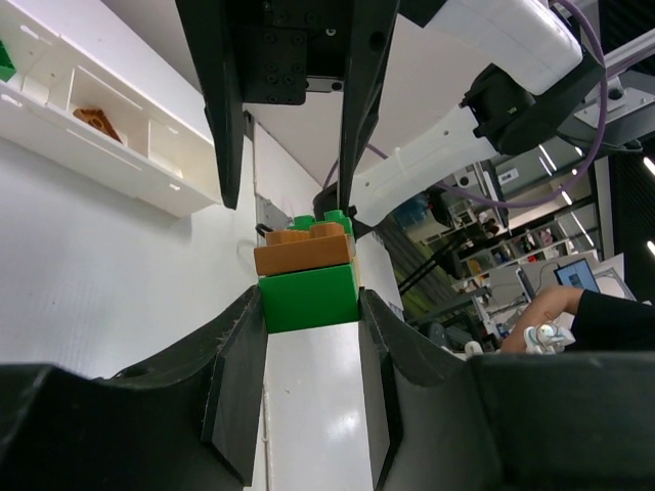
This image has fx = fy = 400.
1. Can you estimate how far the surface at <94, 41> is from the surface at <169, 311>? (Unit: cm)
I'd say 36 cm.
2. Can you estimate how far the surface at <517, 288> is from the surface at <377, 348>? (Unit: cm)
I'd say 322 cm.
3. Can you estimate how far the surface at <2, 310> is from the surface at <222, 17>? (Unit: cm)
I'd say 26 cm.
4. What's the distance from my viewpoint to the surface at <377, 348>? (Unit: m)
Close to 0.09 m.
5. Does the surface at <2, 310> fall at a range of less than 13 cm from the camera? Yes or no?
no
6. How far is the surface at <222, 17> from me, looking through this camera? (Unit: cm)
About 18 cm from the camera.
